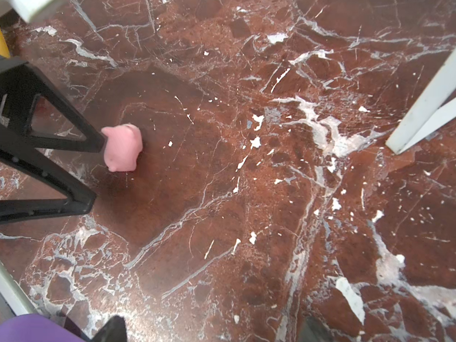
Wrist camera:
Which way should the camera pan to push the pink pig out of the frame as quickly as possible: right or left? right
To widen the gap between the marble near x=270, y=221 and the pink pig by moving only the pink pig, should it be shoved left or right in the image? left
